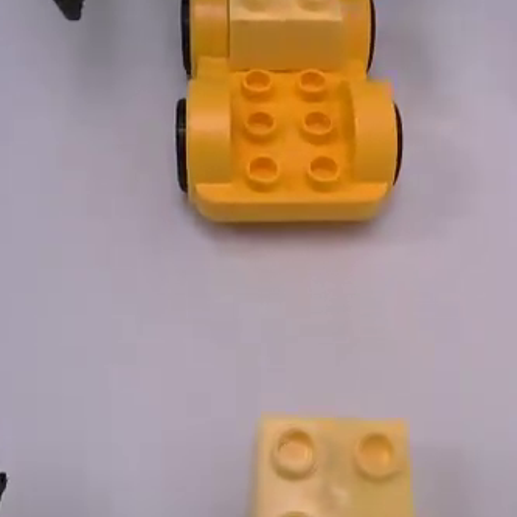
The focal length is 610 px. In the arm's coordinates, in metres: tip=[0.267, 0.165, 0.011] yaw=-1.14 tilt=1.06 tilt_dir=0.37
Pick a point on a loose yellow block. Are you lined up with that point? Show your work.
Loose yellow block: at (333, 508)
Spot straight below the gripper: (278, 488)
Error right in the image ≈ 0.010 m
Error up in the image ≈ -0.004 m
Image right, in the arm's axes = (cos(yaw), sin(yaw)) = (cos(-1.14), sin(-1.14)) = (0.418, -0.909)
Image up, in the arm's axes = (-sin(yaw), cos(yaw)) = (0.909, 0.418)
Move = error right * image right + error up * image up = 0.010 * (0.418, -0.909) + (-0.004) * (0.909, 0.418) = (0.001, -0.011) m
New position = tip + move = (0.267, 0.165) + (0.001, -0.011) = (0.268, 0.154) m
Distance to move = sqrt(0.001^2 + (-0.011)^2) = 0.011 m
Lined up (within 0.02 m)? 0.011 < 0.02, so yes
